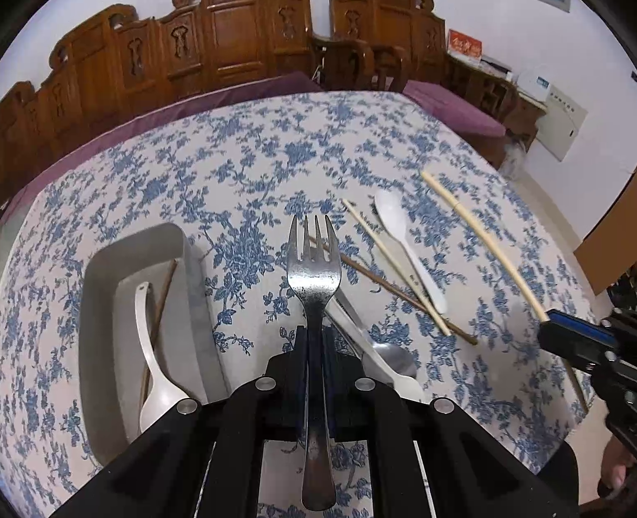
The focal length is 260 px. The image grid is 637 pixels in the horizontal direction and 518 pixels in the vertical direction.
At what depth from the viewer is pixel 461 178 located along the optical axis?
35.7 cm

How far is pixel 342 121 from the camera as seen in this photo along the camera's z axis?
0.439 meters

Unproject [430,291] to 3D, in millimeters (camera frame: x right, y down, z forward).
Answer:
(109, 31, 230)

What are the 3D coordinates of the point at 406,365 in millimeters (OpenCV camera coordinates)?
(76, 91, 195)

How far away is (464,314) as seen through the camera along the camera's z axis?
0.737ft

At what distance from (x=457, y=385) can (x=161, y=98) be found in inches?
52.86

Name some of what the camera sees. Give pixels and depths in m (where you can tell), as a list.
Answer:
- tray (108, 271): 0.205 m
- fork (313, 255)

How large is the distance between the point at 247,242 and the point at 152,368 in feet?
0.528

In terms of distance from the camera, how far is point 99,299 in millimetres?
187

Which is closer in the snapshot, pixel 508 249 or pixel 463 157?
pixel 508 249

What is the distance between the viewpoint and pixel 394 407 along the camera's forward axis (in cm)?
6.6

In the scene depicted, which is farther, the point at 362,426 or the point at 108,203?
the point at 108,203

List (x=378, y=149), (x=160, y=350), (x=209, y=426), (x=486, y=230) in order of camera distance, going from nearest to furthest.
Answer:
(x=209, y=426) → (x=160, y=350) → (x=486, y=230) → (x=378, y=149)

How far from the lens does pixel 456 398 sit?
0.177m

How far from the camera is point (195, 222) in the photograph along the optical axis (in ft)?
0.917

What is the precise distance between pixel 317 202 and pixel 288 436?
0.879 ft

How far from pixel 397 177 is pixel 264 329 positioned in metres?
0.273

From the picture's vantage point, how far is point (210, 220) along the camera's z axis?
0.921 ft
